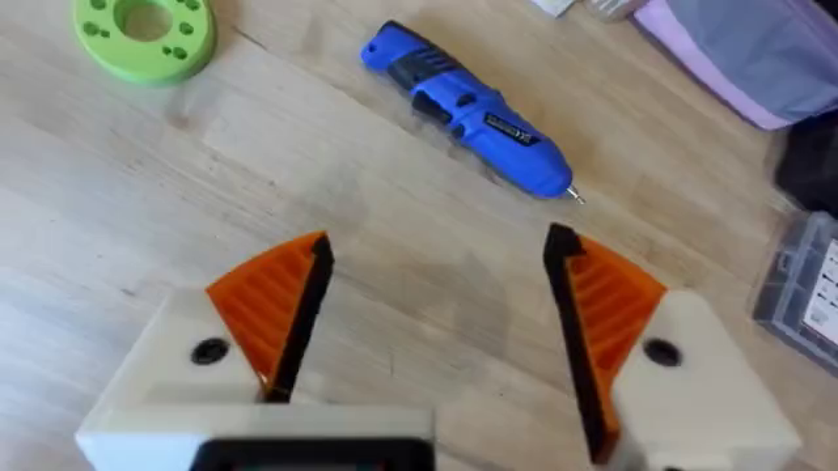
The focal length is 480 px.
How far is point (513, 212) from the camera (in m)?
0.44
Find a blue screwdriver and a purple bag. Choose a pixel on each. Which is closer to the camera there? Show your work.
Blue screwdriver: pixel (466, 110), depth ≈ 39.4 cm
Purple bag: pixel (753, 52), depth ≈ 46.0 cm
Compare the depths: 39.4 < 46.0
Closer to the camera: blue screwdriver
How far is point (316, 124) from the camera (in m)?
0.40
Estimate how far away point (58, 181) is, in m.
0.34
